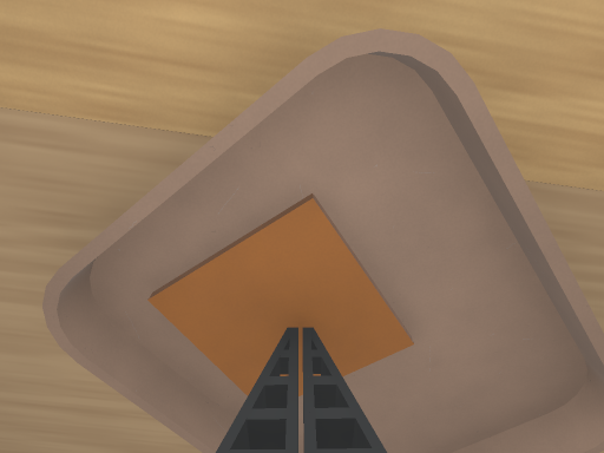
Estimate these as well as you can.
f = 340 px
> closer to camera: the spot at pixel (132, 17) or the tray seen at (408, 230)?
The spot at pixel (132, 17)
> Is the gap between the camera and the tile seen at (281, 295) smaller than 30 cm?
Yes
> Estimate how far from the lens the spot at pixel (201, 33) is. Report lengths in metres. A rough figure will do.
Around 0.11 m
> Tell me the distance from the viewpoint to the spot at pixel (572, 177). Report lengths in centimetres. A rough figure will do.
Around 13 cm
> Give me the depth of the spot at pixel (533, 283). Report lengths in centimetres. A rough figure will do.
Around 14 cm
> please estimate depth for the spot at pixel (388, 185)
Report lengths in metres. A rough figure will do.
Around 0.12 m
